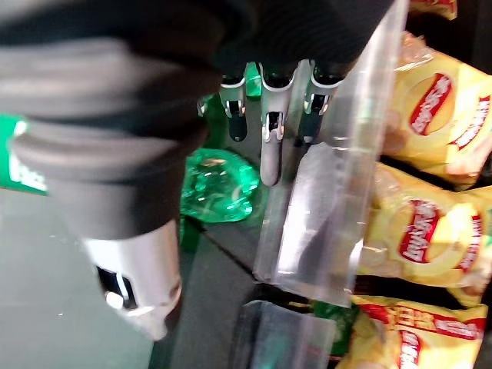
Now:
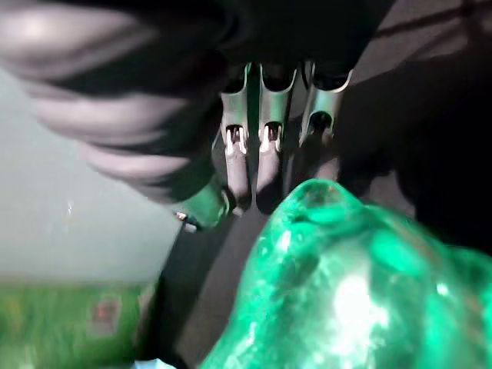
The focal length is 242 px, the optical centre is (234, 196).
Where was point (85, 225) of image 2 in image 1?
[69, 351]
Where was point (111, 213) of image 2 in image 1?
[88, 336]
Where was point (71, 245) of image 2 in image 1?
out of view
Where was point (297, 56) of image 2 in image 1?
on the gripper
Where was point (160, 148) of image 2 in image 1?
on the gripper
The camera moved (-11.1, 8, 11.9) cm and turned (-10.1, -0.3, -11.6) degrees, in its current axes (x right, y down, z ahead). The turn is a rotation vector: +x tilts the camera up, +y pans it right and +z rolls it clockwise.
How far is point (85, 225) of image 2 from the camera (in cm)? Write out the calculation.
In image 1: (69, 351)
Lens distortion: small
Corrected for the turn = (69, 351) rotated by (10.1, 0.3, 11.6) degrees = (62, 264)
Disparity in y = 264 - 225 = 39 px
Pixels from centre = 264 - 196 = 68 px
Depth = (focal length · move down - pixels from centre · move ahead) / disparity = (242 · 8 - 68 · 11.9) / 39 = (1936 - 809.2) / 39 = 1126.8 / 39 = 28.9 cm
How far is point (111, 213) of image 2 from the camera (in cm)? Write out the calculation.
In image 1: (88, 336)
Lens distortion: small
Corrected for the turn = (88, 336) rotated by (10.1, 0.3, 11.6) degrees = (81, 255)
Disparity in y = 255 - 213 = 42 px
Pixels from centre = 255 - 196 = 59 px
Depth = (focal length · move down - pixels from centre · move ahead) / disparity = (242 · 8 - 59 · 11.9) / 42 = (1936 - 702.1) / 42 = 1233.9 / 42 = 29.4 cm
